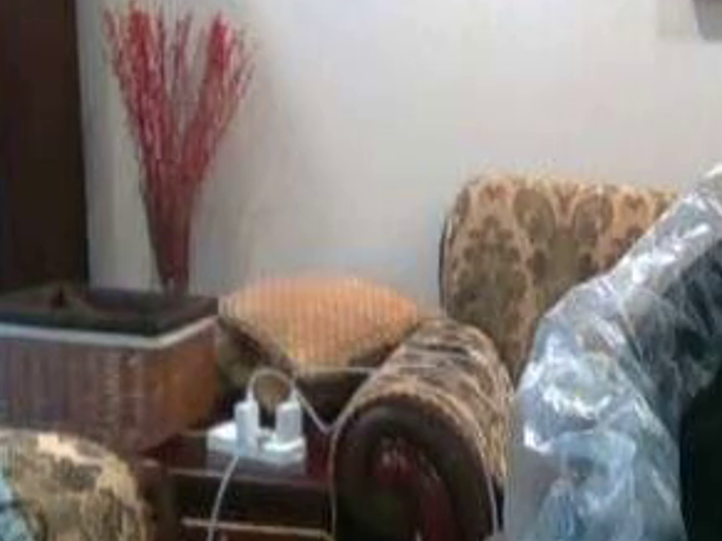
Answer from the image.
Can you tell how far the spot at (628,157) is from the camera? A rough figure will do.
227cm
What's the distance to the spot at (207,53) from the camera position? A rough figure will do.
247cm
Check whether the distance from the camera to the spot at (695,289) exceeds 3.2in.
yes
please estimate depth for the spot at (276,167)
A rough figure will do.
252cm
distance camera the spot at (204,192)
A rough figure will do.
257cm
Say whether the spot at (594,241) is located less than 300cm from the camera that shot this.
yes
